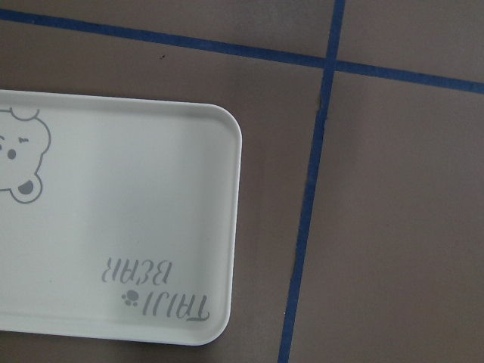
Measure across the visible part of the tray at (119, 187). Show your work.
Real size ≈ 22.8 cm
Opposite edges: (105, 337), (122, 98)
Size in pixels = √((122 - 105)² + (337 - 98)²) = 240 px
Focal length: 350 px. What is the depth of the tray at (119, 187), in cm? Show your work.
Distance = focal length × real size / size in pixels = 350 × 22.8 / 240 = 33.2 cm
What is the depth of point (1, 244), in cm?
33.6
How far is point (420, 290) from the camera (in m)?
0.338
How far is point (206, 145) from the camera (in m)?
0.335
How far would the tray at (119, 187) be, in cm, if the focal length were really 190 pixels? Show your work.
Distance = focal length × real size / size in pixels = 190 × 22.8 / 240 = 18.1 cm
